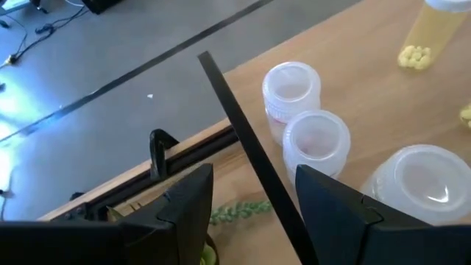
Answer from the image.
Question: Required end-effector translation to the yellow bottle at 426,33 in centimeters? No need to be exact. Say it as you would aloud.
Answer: right: eleven centimetres, up: six centimetres and forward: seven centimetres

